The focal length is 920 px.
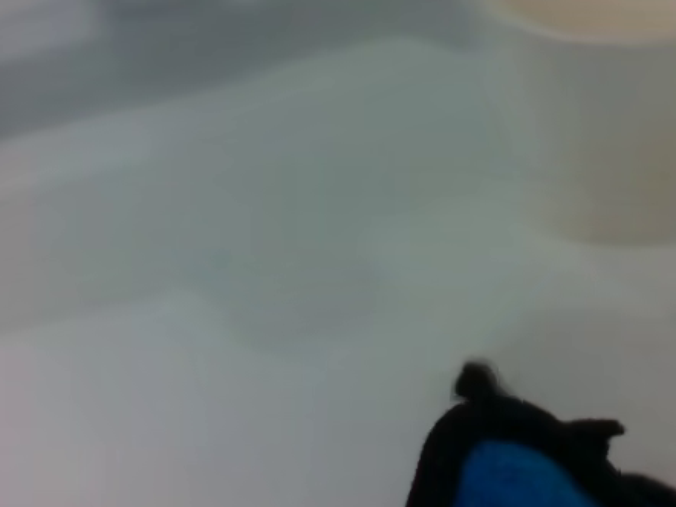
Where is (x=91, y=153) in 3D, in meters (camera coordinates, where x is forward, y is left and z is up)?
(0.317, 0.084, 0.034)

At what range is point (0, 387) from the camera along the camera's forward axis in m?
0.26

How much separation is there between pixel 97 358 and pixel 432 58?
0.15 m

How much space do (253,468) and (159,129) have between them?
0.454 feet

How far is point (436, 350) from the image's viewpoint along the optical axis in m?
0.24

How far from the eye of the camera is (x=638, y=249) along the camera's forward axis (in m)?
0.26

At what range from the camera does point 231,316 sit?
260 millimetres

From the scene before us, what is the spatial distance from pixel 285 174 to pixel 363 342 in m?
0.07

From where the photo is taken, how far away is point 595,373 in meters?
0.23

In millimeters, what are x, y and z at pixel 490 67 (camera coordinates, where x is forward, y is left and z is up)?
(315, -52, 64)

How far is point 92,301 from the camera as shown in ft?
0.89

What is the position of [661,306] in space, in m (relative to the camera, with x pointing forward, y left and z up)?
(0.245, -0.085, -0.014)

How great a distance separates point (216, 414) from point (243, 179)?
0.09 metres

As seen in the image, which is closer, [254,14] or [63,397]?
[63,397]

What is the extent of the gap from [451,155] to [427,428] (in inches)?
3.83

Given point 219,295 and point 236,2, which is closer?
point 219,295

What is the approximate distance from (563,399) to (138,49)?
0.702 ft

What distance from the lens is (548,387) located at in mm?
232

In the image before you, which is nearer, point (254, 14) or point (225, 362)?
point (225, 362)

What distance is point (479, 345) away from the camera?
24.2 cm

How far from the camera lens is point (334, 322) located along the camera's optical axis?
9.98 inches
